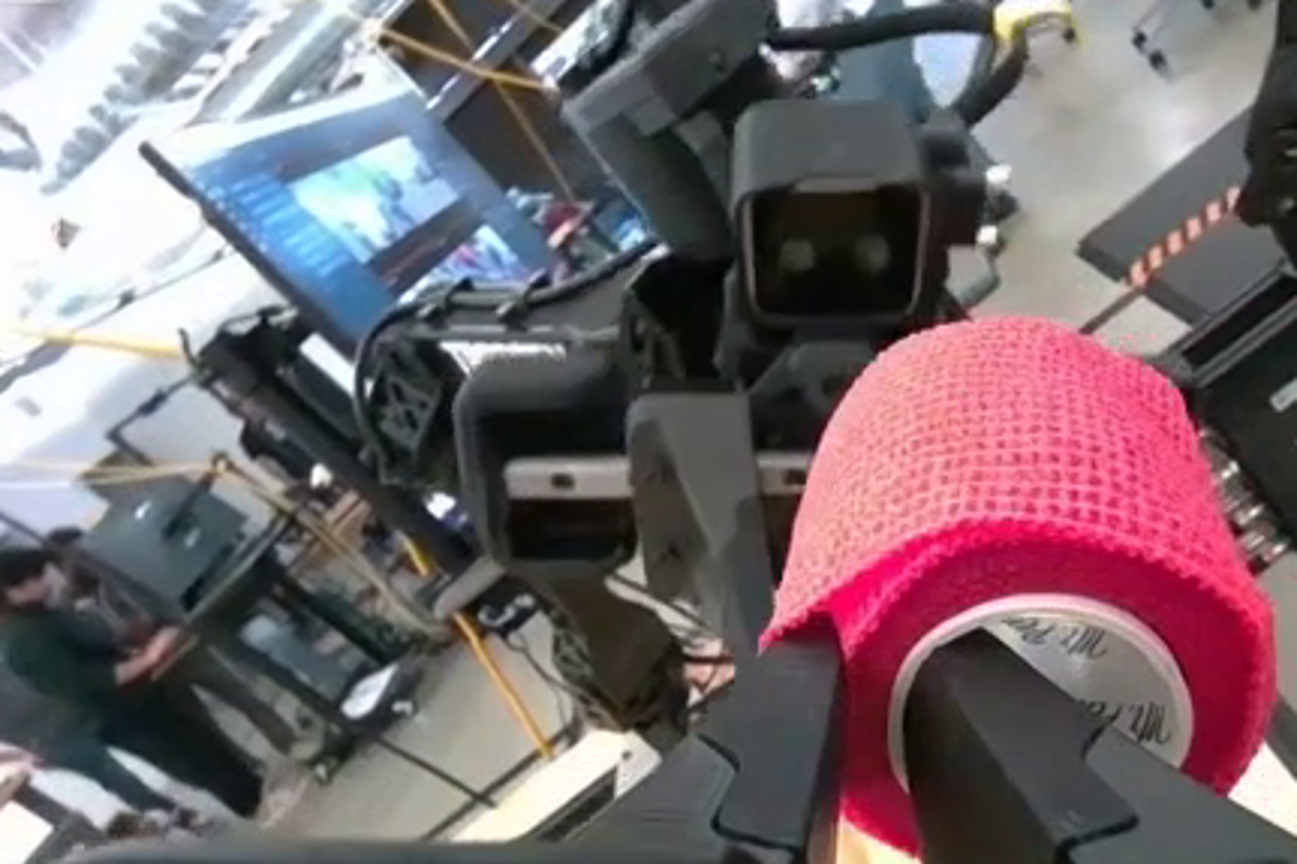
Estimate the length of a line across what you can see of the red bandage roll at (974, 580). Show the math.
Actual size ≈ 4.8 cm
Opposite edges: (772, 620), (1230, 530)
Size in the image = √((1230 − 772)² + (620 − 530)²) = 467 px
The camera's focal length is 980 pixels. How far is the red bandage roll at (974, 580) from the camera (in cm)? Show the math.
Distance from the camera = focal length × actual size / size in the image = 980 × 4.8 / 467 = 10.1 cm
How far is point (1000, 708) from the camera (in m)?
0.08
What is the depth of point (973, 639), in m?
0.09
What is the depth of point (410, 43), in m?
4.49
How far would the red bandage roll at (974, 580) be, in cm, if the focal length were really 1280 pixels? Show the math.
Distance from the camera = focal length × actual size / size in the image = 1280 × 4.8 / 467 = 13.2 cm
